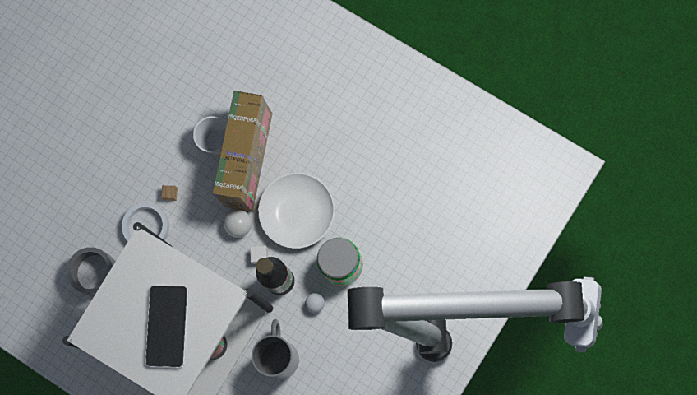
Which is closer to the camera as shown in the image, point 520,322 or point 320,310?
point 320,310

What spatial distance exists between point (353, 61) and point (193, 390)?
2.480 feet

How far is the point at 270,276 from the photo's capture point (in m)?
2.656

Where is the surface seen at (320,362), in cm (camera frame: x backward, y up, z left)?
(-279.6, -33.2, 5.6)

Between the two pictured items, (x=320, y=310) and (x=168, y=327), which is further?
(x=320, y=310)

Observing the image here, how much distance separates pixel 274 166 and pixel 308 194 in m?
0.095

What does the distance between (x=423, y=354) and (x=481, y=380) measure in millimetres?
882

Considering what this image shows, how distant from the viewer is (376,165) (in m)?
2.861

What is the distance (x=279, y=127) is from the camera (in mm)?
2893

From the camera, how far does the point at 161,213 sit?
285.6 centimetres

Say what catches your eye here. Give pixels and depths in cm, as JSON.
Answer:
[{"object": "phone", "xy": [167, 326], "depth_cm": 254.7}, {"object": "ball", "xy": [237, 223], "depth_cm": 280.6}]

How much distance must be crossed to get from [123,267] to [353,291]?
0.658 m

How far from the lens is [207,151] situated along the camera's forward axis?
2.819m

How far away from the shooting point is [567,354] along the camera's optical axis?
11.761ft

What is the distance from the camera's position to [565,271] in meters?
3.624

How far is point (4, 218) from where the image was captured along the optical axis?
2.908m

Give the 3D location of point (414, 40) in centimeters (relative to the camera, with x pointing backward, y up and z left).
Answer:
(-377.5, 42.7, -18.0)
